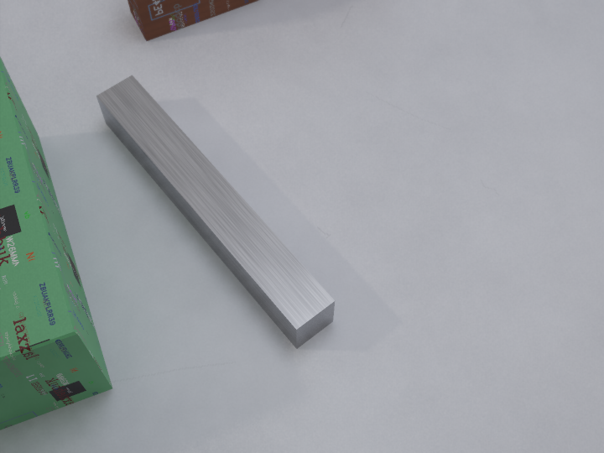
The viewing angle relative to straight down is 29 degrees.
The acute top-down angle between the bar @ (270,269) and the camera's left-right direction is 51 degrees.
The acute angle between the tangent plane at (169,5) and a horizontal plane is 90 degrees.
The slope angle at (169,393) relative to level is 0 degrees.
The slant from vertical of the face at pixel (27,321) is 90 degrees.
